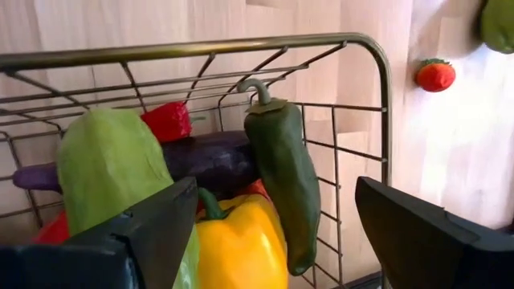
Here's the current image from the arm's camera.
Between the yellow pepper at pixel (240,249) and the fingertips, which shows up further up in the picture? the fingertips
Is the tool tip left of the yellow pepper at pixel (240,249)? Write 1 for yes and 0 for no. 0
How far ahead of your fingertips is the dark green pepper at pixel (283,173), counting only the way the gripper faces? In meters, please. 0.048 meters
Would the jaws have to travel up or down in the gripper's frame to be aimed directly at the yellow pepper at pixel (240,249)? down
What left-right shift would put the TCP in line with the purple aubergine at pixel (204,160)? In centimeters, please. 4.7 centimeters to the left
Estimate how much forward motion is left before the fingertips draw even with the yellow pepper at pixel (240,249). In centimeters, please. 2.0 centimeters
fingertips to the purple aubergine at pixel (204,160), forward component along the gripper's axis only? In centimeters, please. 7.2 centimeters
